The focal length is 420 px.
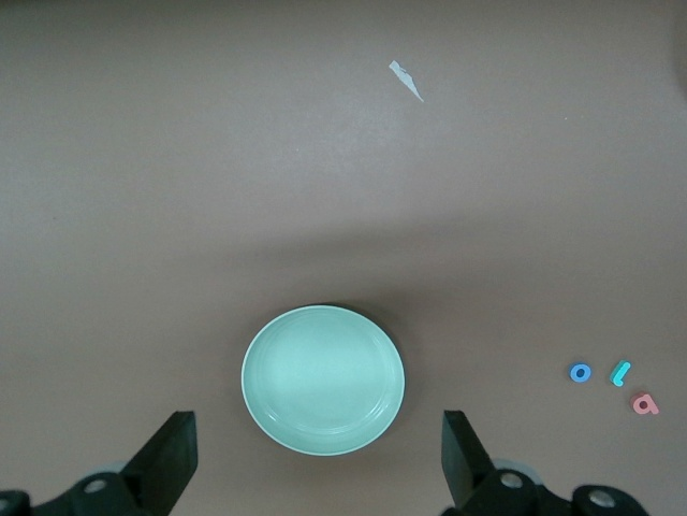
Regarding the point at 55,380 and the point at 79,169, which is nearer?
the point at 79,169

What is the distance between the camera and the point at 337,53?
45.5 centimetres

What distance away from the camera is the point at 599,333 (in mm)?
511

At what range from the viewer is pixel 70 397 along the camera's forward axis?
1.797ft

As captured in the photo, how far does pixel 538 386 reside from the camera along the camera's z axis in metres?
0.53

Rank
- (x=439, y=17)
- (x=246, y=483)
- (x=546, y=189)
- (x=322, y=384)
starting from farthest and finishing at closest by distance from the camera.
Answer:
(x=246, y=483) > (x=322, y=384) > (x=546, y=189) > (x=439, y=17)

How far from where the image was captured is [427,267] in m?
0.50

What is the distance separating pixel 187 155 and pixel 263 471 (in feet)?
1.39

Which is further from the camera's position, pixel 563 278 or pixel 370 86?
pixel 563 278

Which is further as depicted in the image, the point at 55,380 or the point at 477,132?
the point at 55,380

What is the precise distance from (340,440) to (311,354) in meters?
0.12

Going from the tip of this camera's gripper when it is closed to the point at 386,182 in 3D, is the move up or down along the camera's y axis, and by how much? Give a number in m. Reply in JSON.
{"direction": "up", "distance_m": 0.155}

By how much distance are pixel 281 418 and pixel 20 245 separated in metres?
0.39

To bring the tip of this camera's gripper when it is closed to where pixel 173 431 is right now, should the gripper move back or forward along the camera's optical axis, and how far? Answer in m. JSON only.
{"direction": "back", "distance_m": 0.032}

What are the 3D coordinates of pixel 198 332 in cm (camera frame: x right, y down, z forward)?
(-18.8, 8.9, 52.5)

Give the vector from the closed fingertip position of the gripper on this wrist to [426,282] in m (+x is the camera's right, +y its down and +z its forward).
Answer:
(0.107, -0.039, 0.340)

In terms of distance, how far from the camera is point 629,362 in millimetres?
516

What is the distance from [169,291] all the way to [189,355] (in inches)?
3.39

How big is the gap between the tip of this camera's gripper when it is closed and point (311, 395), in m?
0.39

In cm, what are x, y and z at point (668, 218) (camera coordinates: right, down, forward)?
(37.5, -5.1, 48.1)

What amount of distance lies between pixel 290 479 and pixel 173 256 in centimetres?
33.7

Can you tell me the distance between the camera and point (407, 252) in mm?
498

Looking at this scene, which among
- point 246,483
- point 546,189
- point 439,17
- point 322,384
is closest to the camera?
point 439,17

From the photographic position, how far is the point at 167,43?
0.46m

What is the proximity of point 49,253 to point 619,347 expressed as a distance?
2.351 feet

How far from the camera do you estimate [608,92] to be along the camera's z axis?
455 millimetres

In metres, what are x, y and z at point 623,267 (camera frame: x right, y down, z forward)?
(0.331, 0.005, 0.494)
